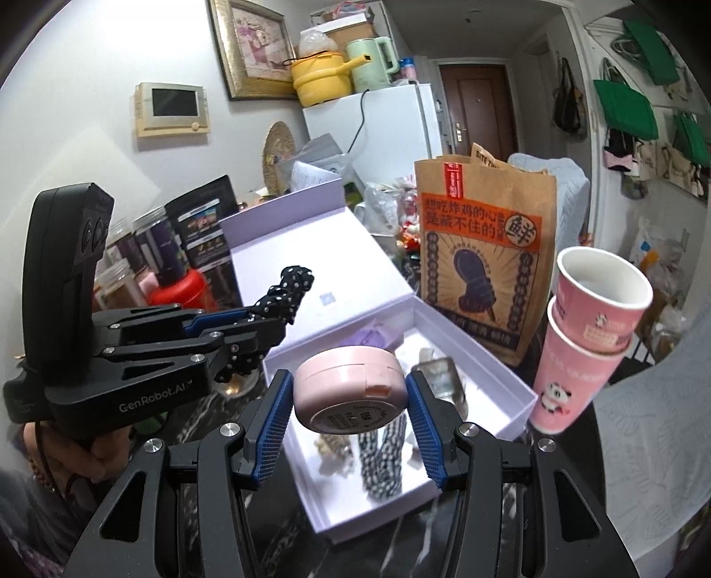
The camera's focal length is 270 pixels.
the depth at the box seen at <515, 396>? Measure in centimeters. 22.4
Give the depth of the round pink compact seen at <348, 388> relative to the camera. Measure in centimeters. 9.4
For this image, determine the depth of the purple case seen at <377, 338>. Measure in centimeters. 31.2
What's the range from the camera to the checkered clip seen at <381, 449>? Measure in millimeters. 225
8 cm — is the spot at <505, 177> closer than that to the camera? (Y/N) N
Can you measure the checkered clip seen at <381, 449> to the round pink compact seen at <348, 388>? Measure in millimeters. 170
